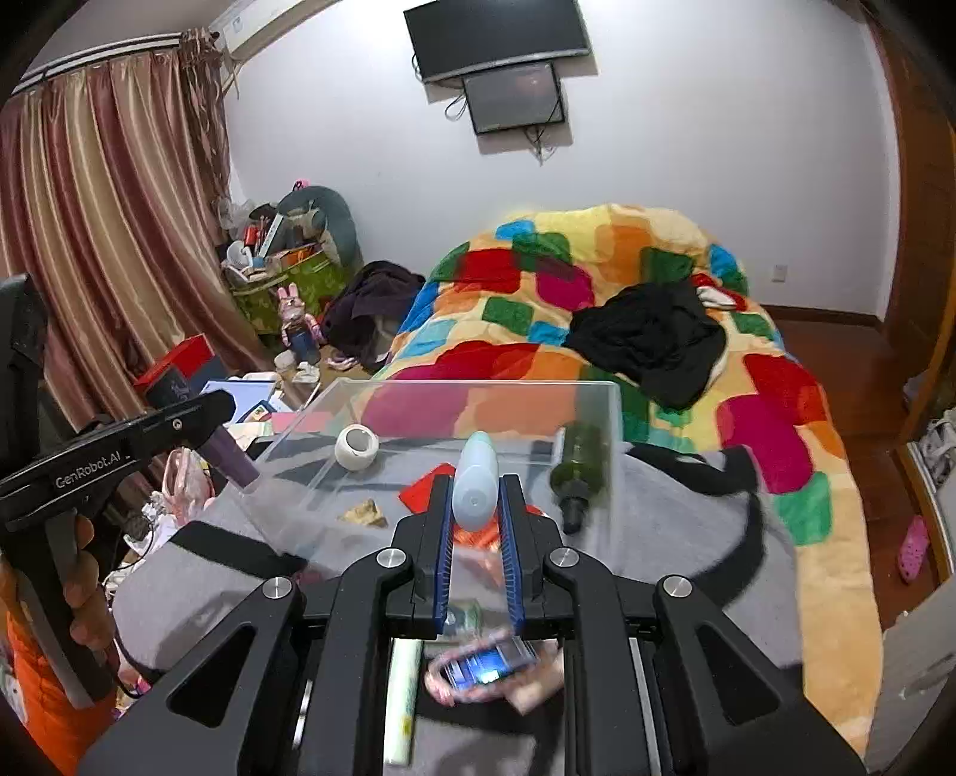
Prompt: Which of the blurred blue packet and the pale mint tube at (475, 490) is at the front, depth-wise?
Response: pale mint tube

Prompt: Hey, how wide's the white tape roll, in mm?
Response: 40

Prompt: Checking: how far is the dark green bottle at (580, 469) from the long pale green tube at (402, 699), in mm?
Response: 187

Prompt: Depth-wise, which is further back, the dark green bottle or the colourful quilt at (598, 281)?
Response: colourful quilt

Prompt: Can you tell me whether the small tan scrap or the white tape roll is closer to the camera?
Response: small tan scrap

